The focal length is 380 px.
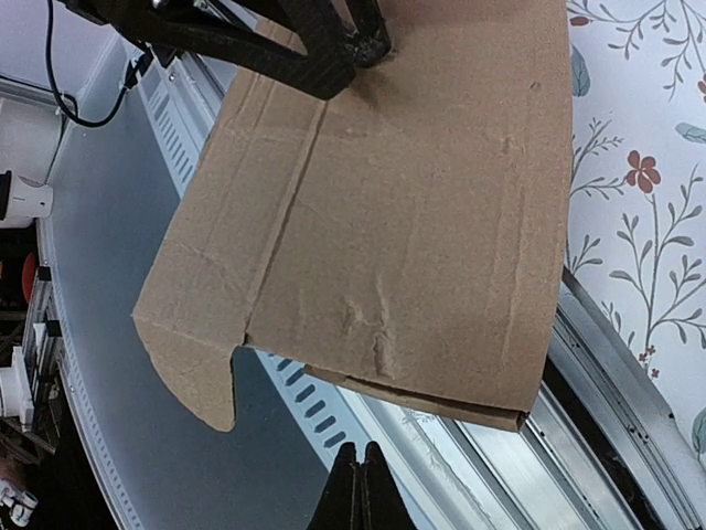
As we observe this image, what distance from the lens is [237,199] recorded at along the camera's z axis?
0.128 metres

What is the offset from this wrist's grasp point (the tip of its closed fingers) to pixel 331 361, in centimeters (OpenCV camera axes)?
(-0.8, -2.4, 1.4)

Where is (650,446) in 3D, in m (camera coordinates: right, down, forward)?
(0.134, 0.083, 0.119)

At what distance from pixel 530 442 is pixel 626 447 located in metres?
0.047

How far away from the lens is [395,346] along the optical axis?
108mm

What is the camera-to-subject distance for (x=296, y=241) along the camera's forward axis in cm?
12.0

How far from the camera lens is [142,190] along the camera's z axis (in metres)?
0.324

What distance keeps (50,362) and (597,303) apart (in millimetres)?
735

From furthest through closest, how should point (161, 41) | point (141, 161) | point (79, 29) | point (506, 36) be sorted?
point (79, 29), point (141, 161), point (506, 36), point (161, 41)

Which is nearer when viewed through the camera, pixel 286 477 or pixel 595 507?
pixel 595 507

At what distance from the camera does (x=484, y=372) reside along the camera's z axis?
0.102 meters

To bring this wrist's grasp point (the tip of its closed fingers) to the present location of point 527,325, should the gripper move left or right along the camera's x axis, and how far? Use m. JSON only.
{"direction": "right", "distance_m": 0.050}

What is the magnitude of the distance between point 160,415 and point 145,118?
29.9cm

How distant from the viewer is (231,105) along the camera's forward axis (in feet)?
0.468

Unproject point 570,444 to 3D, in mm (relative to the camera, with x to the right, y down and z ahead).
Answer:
(99, 83, 139)

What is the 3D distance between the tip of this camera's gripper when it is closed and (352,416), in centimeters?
10.6

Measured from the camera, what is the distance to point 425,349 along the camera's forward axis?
0.349 feet

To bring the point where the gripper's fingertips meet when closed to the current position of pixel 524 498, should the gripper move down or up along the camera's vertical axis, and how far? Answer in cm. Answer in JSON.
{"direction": "down", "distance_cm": 6.2}

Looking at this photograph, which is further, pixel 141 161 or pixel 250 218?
pixel 141 161

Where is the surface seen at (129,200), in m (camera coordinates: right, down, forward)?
(-0.232, -0.064, 0.338)

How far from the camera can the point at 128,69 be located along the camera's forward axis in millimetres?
389

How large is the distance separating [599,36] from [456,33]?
9.0 cm

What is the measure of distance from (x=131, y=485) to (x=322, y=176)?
0.437m

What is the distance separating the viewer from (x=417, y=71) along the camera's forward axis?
12.6 cm

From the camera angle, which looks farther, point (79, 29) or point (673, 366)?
point (79, 29)

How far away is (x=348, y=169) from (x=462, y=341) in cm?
6.6

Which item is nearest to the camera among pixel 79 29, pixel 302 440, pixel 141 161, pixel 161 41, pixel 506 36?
pixel 161 41
